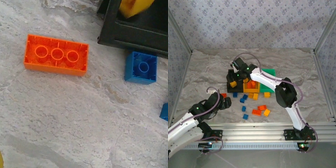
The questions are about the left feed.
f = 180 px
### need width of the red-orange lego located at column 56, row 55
About 1.4 inches.

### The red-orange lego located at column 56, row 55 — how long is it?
About 2.5 inches.

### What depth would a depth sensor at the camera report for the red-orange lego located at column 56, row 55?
About 7.6 inches.

